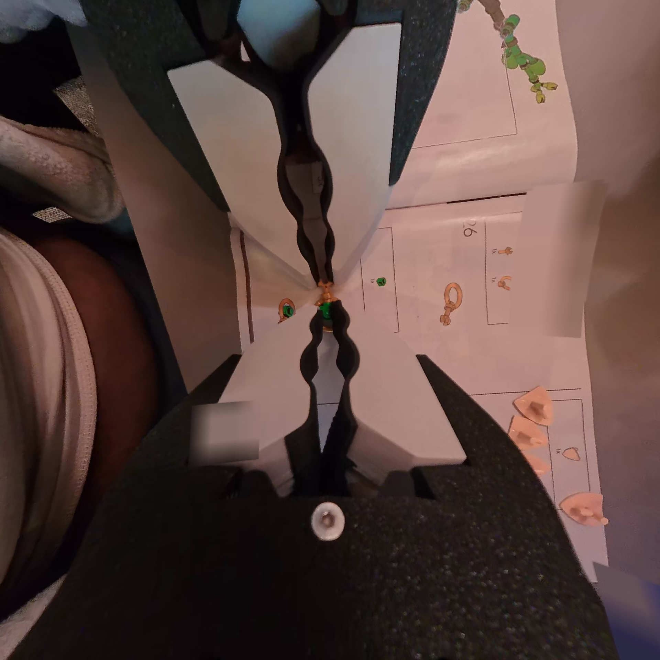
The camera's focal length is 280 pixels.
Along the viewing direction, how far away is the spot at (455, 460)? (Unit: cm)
Approx. 6.3 cm
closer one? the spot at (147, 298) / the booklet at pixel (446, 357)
The booklet at pixel (446, 357)
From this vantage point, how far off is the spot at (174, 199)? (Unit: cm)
Approx. 15.7 cm
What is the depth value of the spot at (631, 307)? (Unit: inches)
Approx. 5.4 in
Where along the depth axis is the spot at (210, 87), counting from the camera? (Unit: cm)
Approx. 7.8 cm
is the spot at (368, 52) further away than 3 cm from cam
Yes
